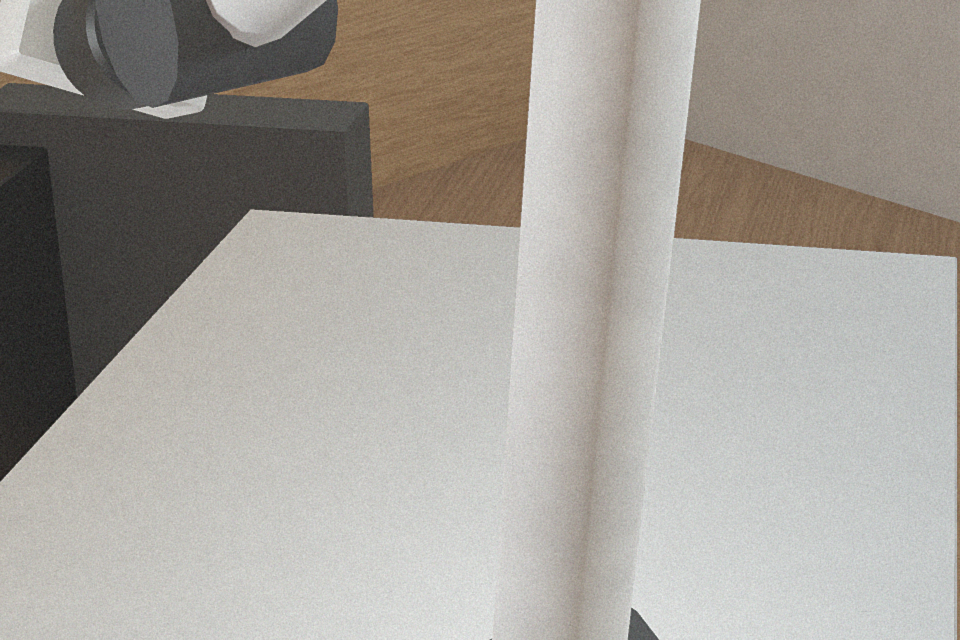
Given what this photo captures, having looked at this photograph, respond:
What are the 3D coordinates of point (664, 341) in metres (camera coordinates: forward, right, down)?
(1.539, 0.150, 0.017)

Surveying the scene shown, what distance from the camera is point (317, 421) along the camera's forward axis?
142.3 centimetres

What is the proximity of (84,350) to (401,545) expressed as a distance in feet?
6.141

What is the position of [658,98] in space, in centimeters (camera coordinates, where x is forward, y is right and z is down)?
(61.2, 5.8, -7.1)

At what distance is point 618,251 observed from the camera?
636 mm

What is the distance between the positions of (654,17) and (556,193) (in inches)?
2.75

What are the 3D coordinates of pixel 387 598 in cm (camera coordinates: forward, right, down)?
(120.1, -5.9, 17.6)

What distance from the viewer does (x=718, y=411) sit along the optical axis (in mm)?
1425

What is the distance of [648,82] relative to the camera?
0.607 metres

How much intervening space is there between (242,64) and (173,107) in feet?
0.523

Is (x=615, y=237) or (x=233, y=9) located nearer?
(x=615, y=237)

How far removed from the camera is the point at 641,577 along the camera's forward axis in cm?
121.8

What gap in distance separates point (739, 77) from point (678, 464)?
3108mm

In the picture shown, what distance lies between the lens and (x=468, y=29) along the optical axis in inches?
170.32

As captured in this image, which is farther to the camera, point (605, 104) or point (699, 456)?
point (699, 456)

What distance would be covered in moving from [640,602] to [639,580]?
0.084 ft

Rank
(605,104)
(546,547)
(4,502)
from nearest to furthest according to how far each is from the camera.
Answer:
(605,104)
(546,547)
(4,502)

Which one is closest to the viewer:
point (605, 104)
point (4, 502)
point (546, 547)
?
point (605, 104)

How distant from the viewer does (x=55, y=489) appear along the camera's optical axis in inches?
52.60

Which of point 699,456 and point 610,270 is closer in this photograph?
point 610,270

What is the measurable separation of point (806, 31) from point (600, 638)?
359.5cm

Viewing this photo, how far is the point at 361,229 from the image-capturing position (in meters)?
1.773

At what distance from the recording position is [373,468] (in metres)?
1.355
